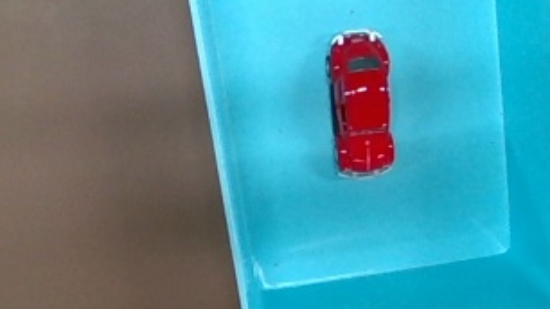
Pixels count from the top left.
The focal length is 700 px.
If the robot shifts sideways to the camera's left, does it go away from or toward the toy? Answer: away from
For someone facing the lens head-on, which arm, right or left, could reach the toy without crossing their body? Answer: left
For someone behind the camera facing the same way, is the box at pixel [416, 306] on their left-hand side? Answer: no
